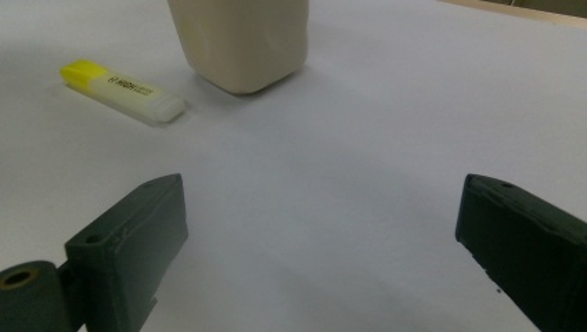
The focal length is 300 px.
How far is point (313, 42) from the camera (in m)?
0.286
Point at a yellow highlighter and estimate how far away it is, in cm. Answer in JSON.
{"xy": [133, 96], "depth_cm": 20.8}
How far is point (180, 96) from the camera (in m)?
0.230
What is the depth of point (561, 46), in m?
0.266
